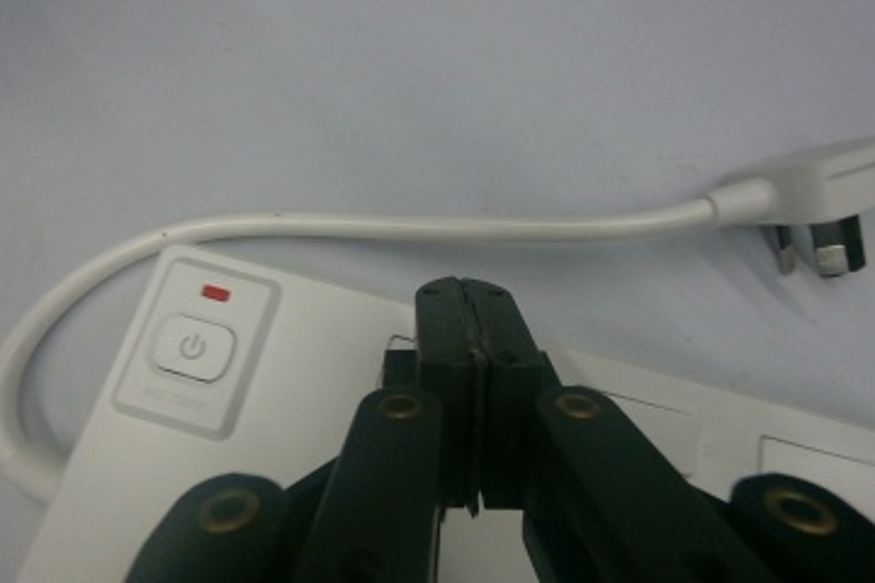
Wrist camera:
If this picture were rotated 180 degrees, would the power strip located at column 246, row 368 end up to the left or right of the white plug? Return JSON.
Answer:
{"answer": "right"}
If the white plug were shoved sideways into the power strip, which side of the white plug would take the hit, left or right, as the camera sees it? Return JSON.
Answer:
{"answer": "left"}
